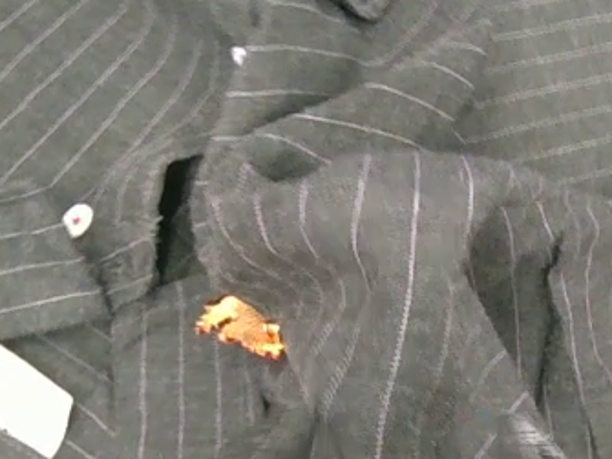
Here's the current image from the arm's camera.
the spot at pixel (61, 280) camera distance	261 mm
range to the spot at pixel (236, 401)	252 mm
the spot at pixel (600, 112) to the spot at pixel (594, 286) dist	67 mm
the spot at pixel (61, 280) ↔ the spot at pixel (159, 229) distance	34 mm
